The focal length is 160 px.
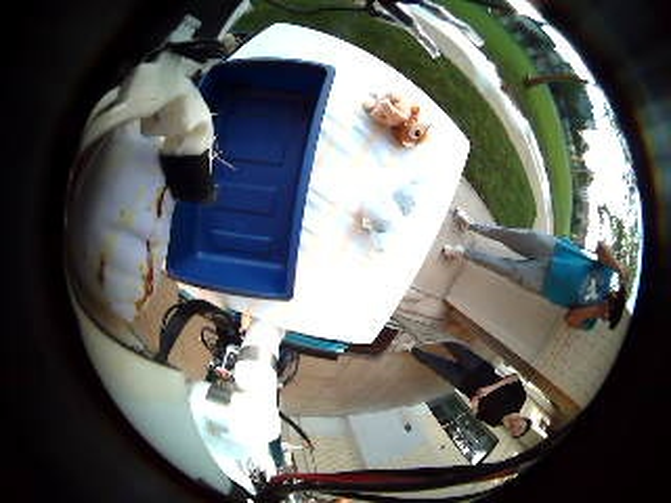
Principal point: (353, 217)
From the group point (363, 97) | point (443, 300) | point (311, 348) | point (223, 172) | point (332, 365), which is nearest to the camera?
point (223, 172)

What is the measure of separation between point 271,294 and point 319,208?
181mm

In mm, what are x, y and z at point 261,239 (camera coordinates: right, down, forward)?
(-174, 18, 288)

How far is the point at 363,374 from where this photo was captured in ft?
4.640

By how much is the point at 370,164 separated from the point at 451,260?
61.85 inches

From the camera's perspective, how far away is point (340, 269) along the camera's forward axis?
34.6cm

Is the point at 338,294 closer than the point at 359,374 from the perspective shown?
Yes

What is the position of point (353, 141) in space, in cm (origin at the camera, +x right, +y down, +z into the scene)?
(1.0, -18.8, 30.4)

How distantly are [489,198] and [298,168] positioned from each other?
210.1 centimetres

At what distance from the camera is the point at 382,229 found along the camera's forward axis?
27.6cm

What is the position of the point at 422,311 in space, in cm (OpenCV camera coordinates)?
(77.8, 84.8, 145.5)

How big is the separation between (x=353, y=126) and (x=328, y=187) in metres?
0.145

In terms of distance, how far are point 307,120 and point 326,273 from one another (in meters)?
0.324

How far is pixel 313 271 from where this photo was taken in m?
0.331

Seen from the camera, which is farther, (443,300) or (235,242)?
(443,300)

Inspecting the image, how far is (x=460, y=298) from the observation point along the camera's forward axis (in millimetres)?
1360

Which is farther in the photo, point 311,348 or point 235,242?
point 311,348

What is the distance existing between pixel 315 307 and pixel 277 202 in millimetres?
251

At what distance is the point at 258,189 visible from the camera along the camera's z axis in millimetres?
271

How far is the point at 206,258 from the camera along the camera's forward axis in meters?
0.248

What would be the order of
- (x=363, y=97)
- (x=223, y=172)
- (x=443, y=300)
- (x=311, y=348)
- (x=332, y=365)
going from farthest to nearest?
(x=443, y=300)
(x=332, y=365)
(x=311, y=348)
(x=363, y=97)
(x=223, y=172)

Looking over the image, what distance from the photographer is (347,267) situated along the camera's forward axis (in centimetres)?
34.9

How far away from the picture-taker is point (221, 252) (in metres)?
0.268
